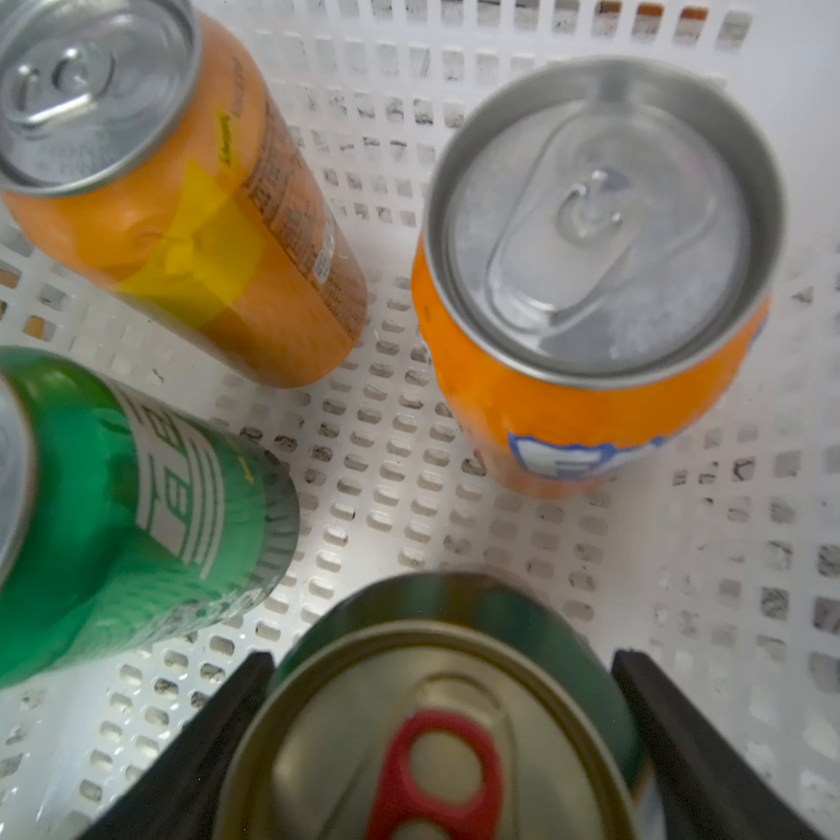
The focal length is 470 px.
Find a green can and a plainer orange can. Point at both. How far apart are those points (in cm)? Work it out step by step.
Green can: pixel (8, 523), depth ≈ 7.4 cm
Plainer orange can: pixel (606, 211), depth ≈ 7.0 cm
Offset in the image plane ≈ 10.3 cm
Depth offset = 7.4 - 7.0 = 0.4 cm
Total distance = √(offset in the image plane² + depth offset²) = √(10.3² + 0.4²) = 10.3 cm
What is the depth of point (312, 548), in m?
0.183
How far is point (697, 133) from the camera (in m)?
0.072
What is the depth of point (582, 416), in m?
0.073
